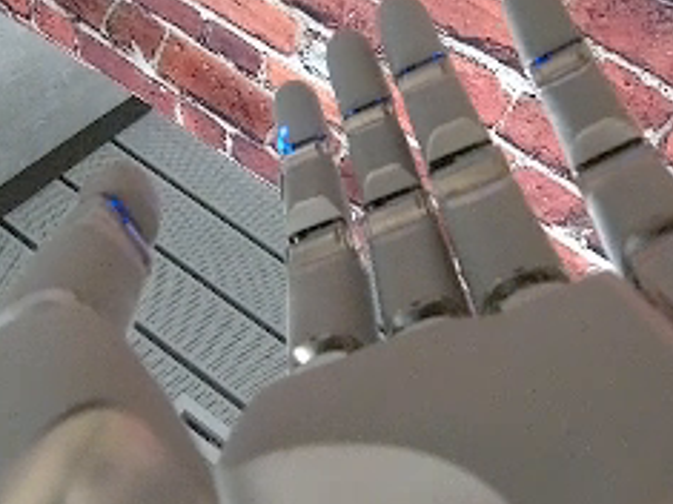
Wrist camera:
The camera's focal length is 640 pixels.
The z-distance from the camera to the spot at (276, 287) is 171 cm.
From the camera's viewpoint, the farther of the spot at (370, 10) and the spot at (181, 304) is the spot at (181, 304).
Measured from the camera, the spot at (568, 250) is 74 cm away.
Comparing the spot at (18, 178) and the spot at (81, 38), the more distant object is the spot at (18, 178).
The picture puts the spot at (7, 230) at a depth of 163 cm.
